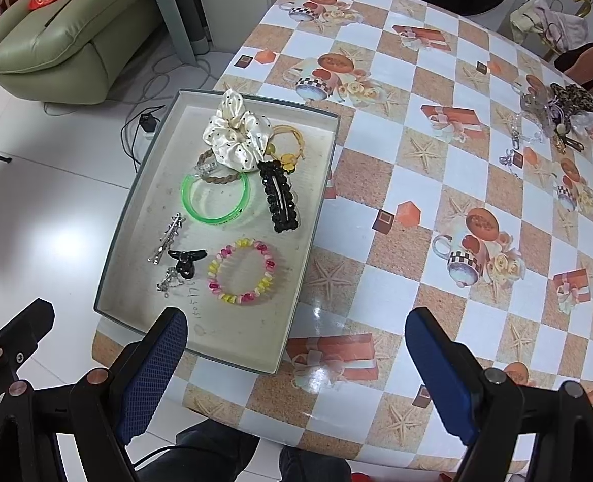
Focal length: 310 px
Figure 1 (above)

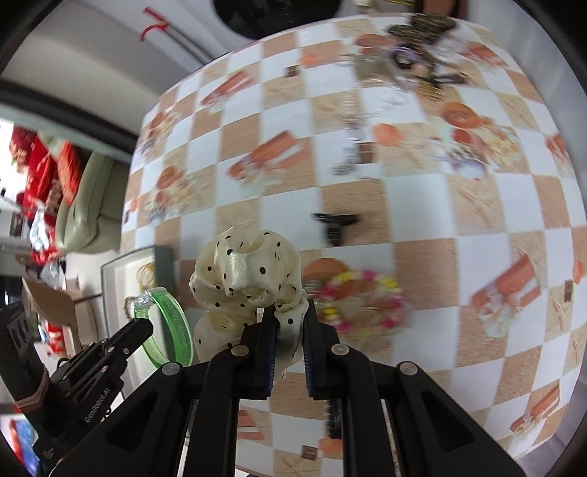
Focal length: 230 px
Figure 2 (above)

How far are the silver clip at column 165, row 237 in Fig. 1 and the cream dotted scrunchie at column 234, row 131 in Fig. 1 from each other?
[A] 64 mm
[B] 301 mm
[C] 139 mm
C

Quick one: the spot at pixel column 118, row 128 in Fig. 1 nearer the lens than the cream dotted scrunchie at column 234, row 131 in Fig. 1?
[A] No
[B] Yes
A

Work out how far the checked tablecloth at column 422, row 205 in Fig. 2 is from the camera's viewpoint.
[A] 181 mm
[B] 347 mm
A

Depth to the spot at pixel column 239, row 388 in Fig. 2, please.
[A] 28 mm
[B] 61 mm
B

